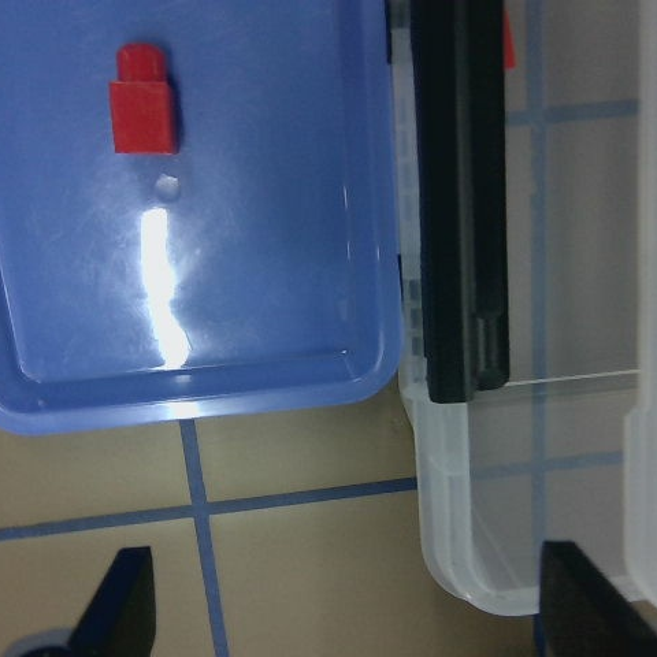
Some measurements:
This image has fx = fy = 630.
In the end effector's frame, what is the left/right and up/down move toward the lid @ (x=210, y=279)? Report lengths in mm. No need to be exact. Answer: 67 mm left; 62 mm up
What's the planar correction from the current tool axis to the red block @ (x=143, y=101)? Report lengths in mm. No need to be exact. Answer: 95 mm left; 159 mm up
Robot self-check: advance 80 mm in gripper direction; still short of the red block @ (x=143, y=101)? Answer: yes
Would the lid @ (x=210, y=279) remain out ahead of the end effector after it moves 400 mm forward? Answer: no
